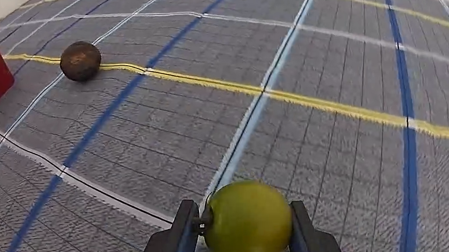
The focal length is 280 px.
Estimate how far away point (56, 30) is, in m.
0.33
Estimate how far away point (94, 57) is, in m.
0.22
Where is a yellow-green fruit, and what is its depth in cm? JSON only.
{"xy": [249, 231], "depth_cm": 9.4}
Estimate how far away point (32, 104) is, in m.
0.22
